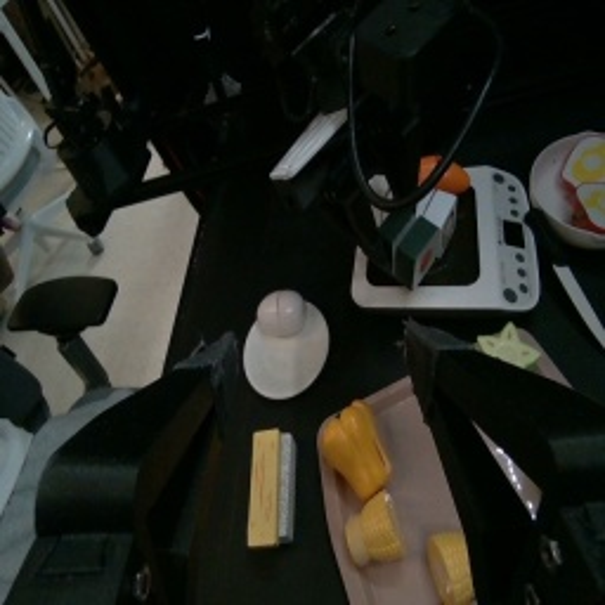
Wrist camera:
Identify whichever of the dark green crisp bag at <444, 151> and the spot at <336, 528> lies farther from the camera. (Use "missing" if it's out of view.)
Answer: missing
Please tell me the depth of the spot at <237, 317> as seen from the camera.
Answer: 47.7 centimeters
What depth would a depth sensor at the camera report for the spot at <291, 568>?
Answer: 32.3 centimeters
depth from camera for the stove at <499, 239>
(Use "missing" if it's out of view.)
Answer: 40.4 centimeters
